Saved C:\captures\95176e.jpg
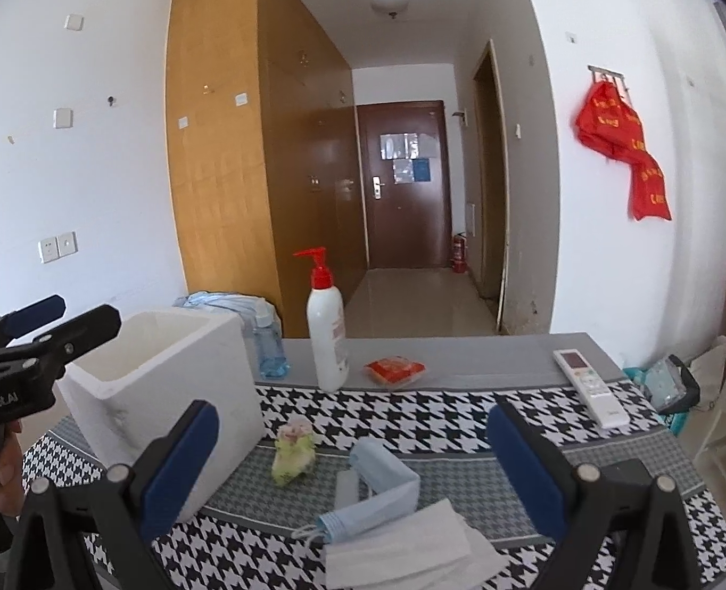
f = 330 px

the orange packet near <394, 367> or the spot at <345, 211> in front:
The orange packet near <394, 367>.
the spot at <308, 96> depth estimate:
6.2 feet.
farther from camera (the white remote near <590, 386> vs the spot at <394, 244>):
The spot at <394, 244>.
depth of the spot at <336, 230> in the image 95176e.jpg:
8.5 feet.
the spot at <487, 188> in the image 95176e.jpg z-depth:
8.2 feet.
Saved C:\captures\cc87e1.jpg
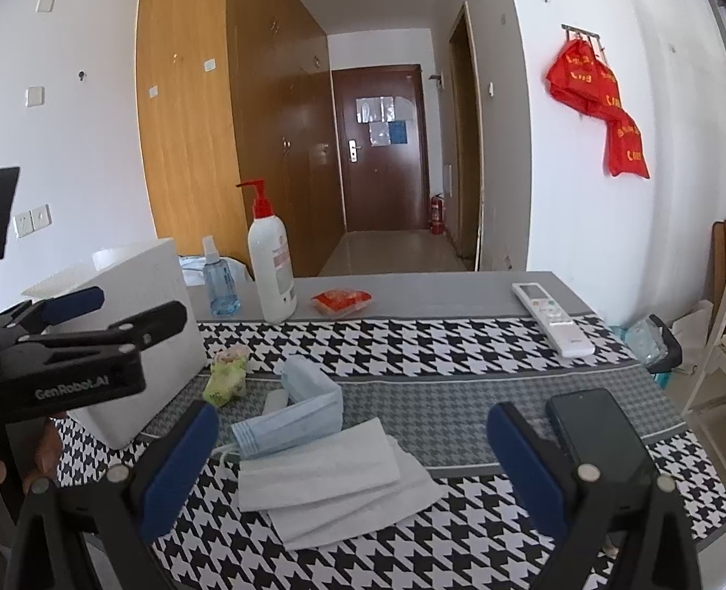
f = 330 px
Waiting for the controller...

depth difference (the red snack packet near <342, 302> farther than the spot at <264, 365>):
0.3 feet.
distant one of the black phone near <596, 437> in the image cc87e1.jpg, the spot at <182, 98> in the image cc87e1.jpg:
The spot at <182, 98> in the image cc87e1.jpg.
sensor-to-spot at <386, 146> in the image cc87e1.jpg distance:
11.5 feet.
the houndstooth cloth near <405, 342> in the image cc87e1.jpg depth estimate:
1.3 feet.
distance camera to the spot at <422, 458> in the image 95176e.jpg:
1.0 feet.
